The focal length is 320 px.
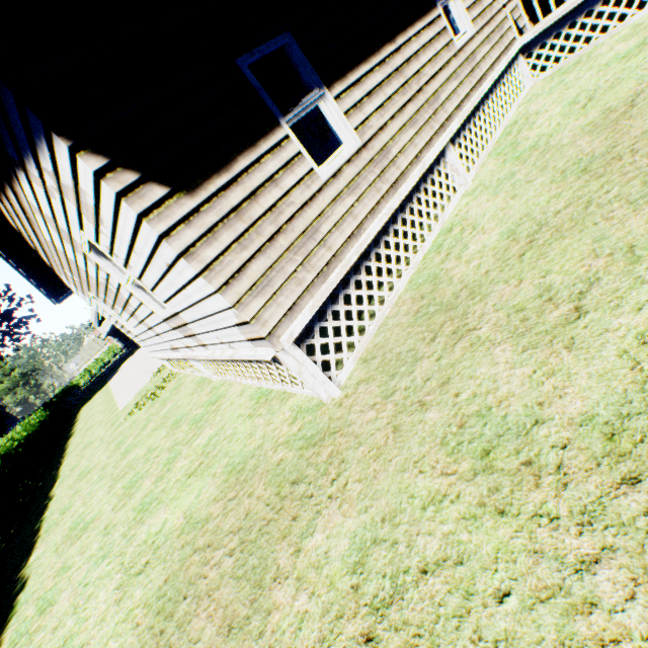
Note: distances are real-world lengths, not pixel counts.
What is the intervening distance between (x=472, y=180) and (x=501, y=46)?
409cm

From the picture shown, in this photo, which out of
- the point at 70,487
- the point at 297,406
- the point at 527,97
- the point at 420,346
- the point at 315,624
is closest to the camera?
the point at 315,624

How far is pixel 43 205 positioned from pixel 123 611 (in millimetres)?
5340

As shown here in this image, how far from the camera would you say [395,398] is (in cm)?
337

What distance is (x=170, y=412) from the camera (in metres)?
8.67

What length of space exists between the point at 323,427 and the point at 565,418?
2385 millimetres

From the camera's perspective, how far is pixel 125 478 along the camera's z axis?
7223mm

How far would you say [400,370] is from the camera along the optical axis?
365 cm

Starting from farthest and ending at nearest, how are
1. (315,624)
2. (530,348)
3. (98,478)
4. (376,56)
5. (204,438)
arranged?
1. (98,478)
2. (204,438)
3. (376,56)
4. (530,348)
5. (315,624)

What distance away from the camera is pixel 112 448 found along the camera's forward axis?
1010 centimetres

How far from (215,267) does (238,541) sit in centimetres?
285

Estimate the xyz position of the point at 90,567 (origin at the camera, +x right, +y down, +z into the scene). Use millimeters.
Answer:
(-3723, 3884, 5168)

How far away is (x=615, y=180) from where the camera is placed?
141 inches

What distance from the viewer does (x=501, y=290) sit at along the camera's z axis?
3.50m

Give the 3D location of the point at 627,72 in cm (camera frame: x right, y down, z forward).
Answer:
(499, -414, 533)

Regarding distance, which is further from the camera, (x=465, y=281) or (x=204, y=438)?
(x=204, y=438)

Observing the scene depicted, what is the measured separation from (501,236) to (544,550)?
11.9 feet

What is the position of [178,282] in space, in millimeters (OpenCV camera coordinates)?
(-1703, -481, 3797)

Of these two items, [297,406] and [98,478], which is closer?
[297,406]

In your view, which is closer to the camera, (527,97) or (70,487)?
(527,97)

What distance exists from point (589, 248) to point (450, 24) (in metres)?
8.91

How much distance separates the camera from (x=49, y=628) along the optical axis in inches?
183

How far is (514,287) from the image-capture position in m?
3.40
